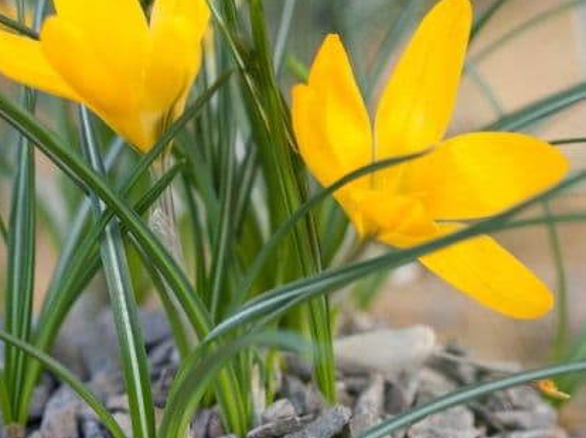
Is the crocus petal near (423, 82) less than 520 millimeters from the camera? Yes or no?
yes
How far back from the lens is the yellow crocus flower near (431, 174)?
327 millimeters
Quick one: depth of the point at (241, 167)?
382 millimeters
